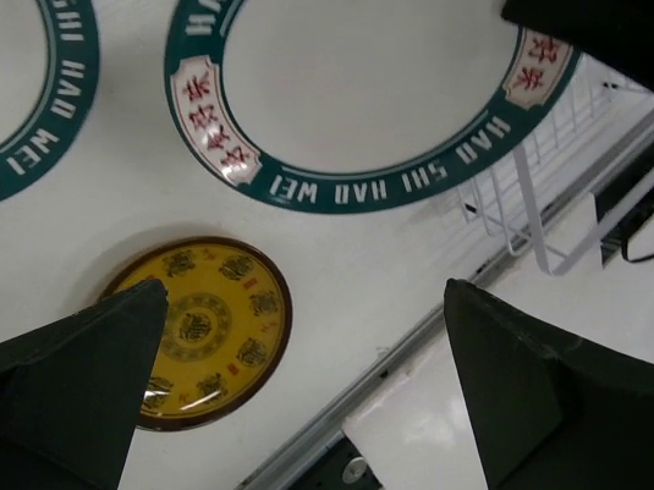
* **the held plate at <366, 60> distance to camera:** 0.211 meters
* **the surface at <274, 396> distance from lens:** 0.411 meters
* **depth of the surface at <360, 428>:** 0.479 meters
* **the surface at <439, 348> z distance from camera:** 0.508 meters
